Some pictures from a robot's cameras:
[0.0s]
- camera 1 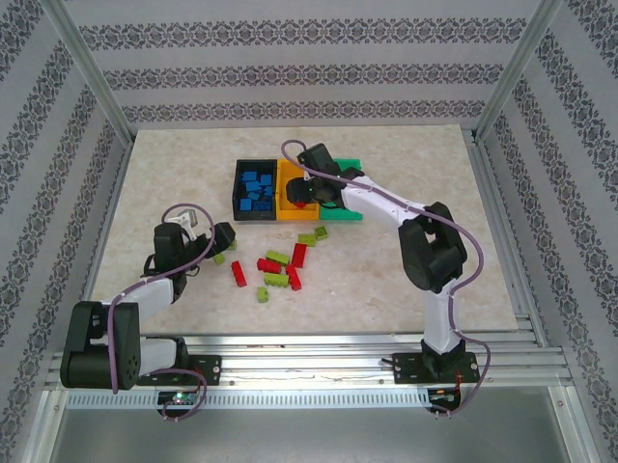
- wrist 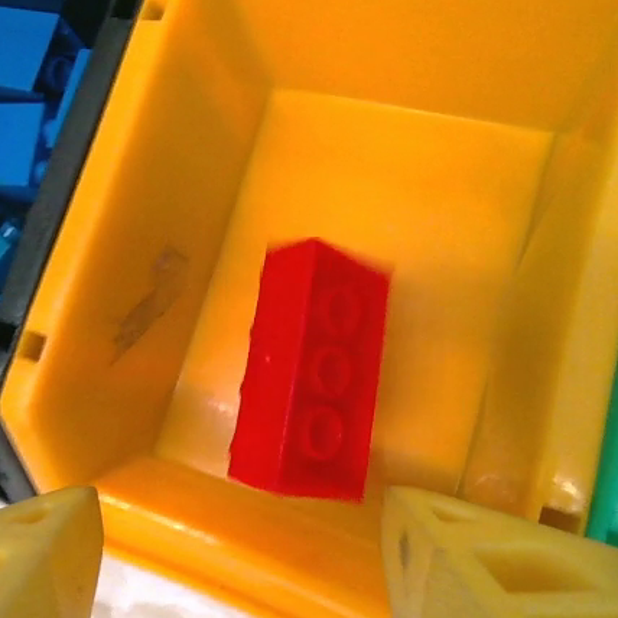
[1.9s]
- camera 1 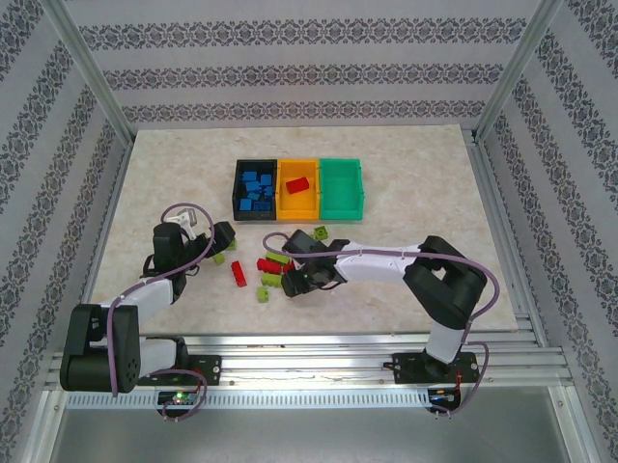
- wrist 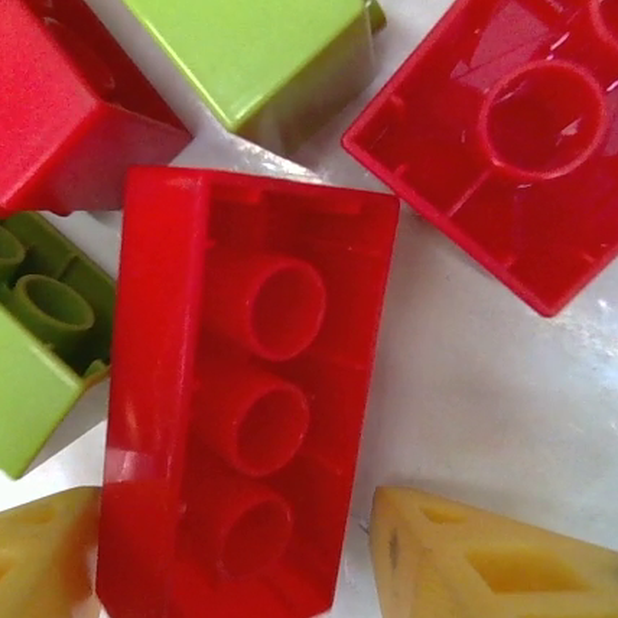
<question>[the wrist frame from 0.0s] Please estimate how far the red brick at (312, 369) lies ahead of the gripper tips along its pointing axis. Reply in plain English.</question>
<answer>I'd say 4.9 centimeters.</answer>
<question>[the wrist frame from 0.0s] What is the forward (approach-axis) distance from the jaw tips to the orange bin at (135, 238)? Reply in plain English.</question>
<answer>The orange bin at (135, 238) is 7.6 centimeters ahead.</answer>
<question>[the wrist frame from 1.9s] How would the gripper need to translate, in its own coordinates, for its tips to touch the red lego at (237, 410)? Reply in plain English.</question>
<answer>It's 0.1 centimeters to the left, 3.0 centimeters up and 1.2 centimeters back.</answer>
